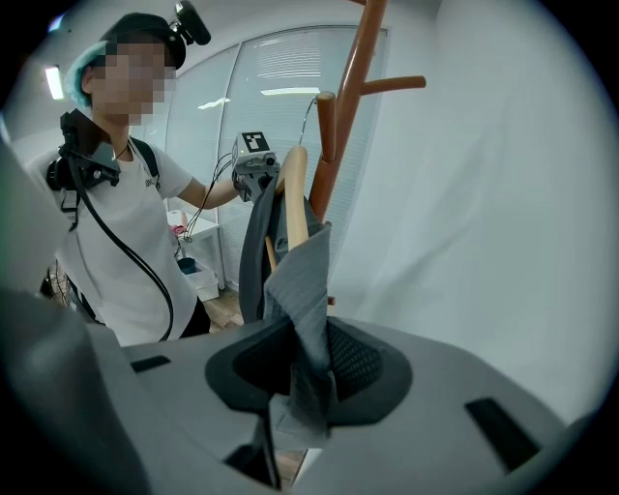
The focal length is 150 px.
<question>distance camera the spot at column 291, row 274</question>
<answer>9.5 centimeters.</answer>
<question>Estimate how far from the lens the spot at column 213, row 225 is.</question>
<answer>110.4 centimeters.</answer>
<question>Ranking the spot at column 423, row 321 and the spot at column 382, row 181 by distance from the camera, which comes out farther?</question>
<answer>The spot at column 382, row 181.</answer>
<question>Between the spot at column 217, row 131 and the spot at column 301, row 309, what's closest to the camera?</question>
<answer>The spot at column 301, row 309.</answer>
